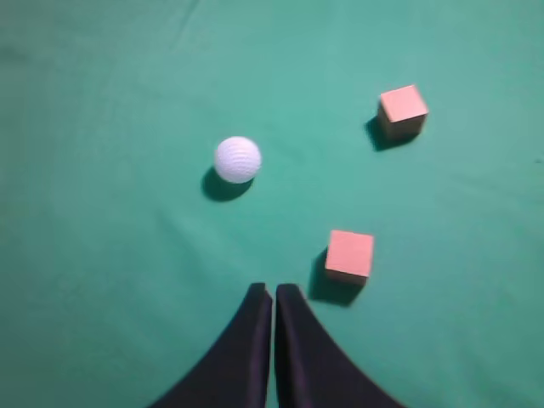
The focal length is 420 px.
what's the gap in depth from the surface at (491, 295) to the surface at (231, 116)
No need to be exact. About 0.09 metres
How big is the depth gap between the surface at (327, 63) and the surface at (394, 363)? No need to be exact. About 0.12 metres
Compared to the surface at (439, 382), how much farther from the lens is the surface at (200, 280)? No need to be exact. About 0.04 metres
